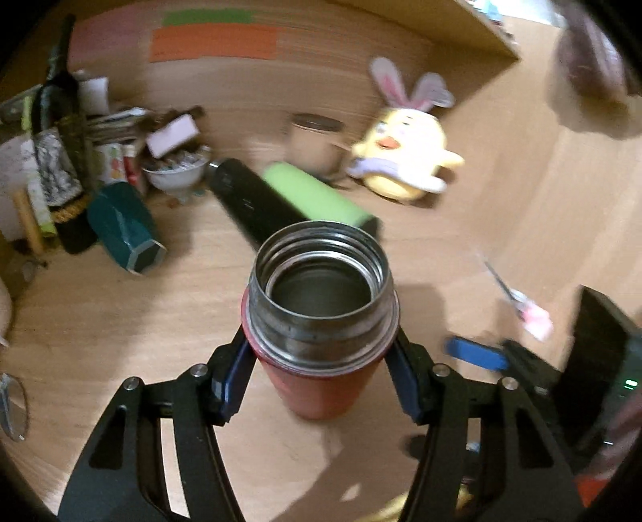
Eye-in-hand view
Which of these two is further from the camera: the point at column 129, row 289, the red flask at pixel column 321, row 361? the point at column 129, row 289
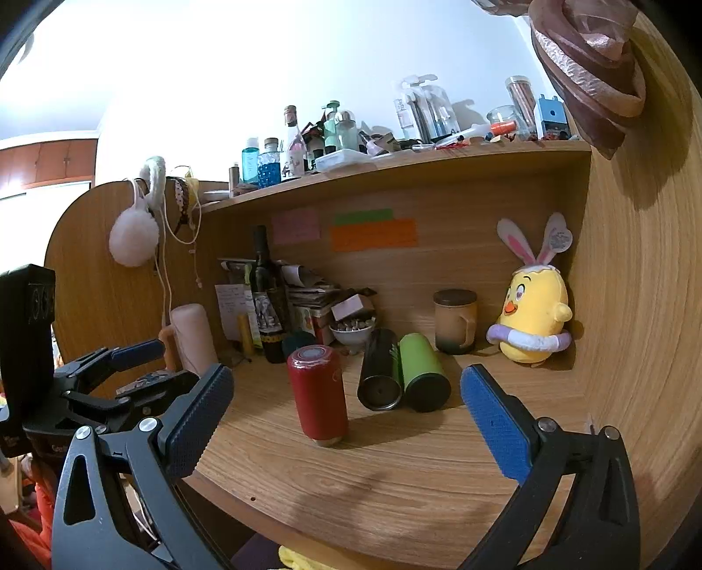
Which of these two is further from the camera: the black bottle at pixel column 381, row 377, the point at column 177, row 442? the black bottle at pixel column 381, row 377
